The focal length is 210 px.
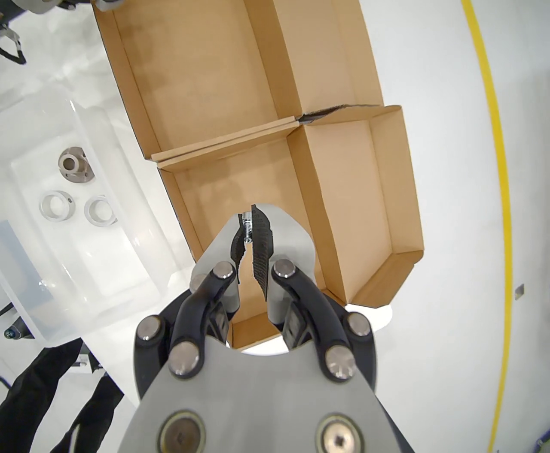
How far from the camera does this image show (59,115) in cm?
30.1

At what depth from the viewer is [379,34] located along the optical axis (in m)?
0.42

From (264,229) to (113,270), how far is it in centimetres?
36.4

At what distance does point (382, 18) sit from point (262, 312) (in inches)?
26.64

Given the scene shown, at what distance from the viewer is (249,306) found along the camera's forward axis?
0.40 meters

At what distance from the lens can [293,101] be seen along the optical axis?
0.986 ft

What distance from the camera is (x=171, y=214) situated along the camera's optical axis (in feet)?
1.16

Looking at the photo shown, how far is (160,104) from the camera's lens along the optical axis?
320mm

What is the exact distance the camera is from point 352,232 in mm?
363

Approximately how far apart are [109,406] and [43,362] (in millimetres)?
378

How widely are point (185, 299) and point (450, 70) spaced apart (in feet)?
2.40

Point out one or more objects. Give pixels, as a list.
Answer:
- small screw [245,227]

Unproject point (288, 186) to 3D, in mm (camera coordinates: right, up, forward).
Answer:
(41, 57, 371)

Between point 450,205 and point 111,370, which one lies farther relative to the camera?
point 450,205

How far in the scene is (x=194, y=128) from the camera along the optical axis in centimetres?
33.2

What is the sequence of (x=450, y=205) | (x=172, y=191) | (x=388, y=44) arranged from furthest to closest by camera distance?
(x=450, y=205) → (x=388, y=44) → (x=172, y=191)

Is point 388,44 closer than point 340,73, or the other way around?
point 340,73

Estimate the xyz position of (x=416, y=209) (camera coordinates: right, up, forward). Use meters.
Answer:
(0.321, 0.020, 0.423)
